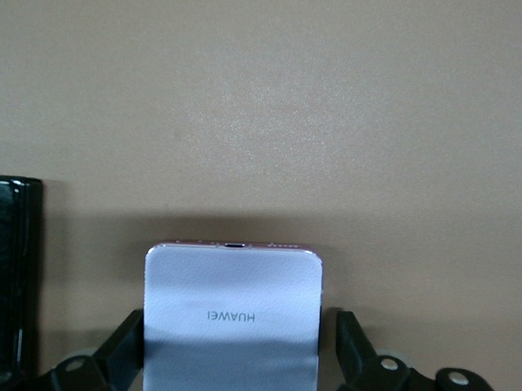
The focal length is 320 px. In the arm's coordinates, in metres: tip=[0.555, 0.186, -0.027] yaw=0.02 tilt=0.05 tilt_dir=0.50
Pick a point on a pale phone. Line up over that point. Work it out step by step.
Pale phone: pixel (232, 322)
Spot straight below the gripper: (243, 318)
Offset right in the picture ≈ -0.004 m
Offset up in the picture ≈ 0.014 m
Picture right, in the arm's axes = (cos(yaw), sin(yaw)) = (cos(0.02), sin(0.02)) = (1.000, 0.020)
Picture up, in the arm's axes = (-sin(yaw), cos(yaw)) = (-0.020, 1.000)
Move = offset right · picture right + offset up · picture up = -0.004 · (1.000, 0.020) + 0.014 · (-0.020, 1.000) = (-0.004, 0.014) m
Target = tip + move = (0.555, 0.186) + (-0.004, 0.014) = (0.551, 0.200) m
Distance to move = √((-0.004)² + 0.014²) = 0.015 m
Lined up already (within 0.02 m)? 0.015 < 0.02, so yes
